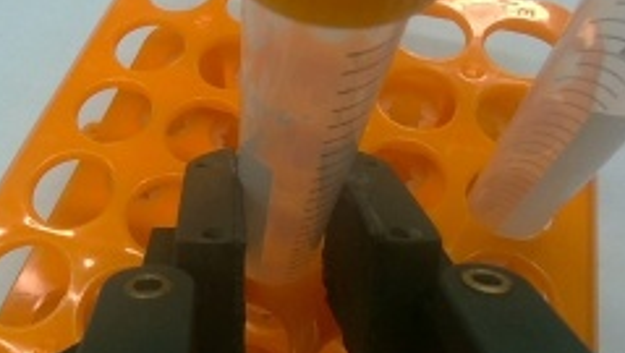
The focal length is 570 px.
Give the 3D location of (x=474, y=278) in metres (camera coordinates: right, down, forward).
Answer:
(0.021, 0.013, 0.077)

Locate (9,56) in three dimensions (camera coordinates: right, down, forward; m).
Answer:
(-0.113, -0.045, 0.202)

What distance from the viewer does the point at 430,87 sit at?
142 millimetres

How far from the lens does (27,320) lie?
4.13 inches

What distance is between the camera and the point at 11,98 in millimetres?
191

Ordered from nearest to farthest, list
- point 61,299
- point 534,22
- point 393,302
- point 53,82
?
point 393,302 → point 61,299 → point 534,22 → point 53,82

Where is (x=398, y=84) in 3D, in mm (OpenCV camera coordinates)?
(20, -22, 142)

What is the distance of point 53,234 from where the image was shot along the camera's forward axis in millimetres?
112

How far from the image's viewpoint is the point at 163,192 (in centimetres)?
12.0

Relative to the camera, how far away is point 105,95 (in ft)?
0.453

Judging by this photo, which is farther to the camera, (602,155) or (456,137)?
(456,137)

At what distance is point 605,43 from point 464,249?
5.1 centimetres

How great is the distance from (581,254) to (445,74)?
0.051 meters

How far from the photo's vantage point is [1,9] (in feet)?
0.707

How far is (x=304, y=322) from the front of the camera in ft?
0.312

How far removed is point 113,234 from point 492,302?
7.5cm

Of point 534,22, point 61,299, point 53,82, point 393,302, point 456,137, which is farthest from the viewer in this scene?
point 53,82

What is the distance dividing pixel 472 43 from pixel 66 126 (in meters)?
0.102

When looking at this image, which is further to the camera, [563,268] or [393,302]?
[563,268]

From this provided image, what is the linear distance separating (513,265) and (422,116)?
0.138ft

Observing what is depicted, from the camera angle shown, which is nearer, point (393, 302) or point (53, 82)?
point (393, 302)

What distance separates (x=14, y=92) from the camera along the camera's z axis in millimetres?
192
